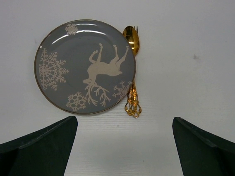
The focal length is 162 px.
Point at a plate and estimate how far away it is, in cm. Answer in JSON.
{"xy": [85, 66], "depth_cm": 35.8}
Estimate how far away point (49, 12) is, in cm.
37.9
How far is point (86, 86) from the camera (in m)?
0.350
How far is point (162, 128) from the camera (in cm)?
35.9
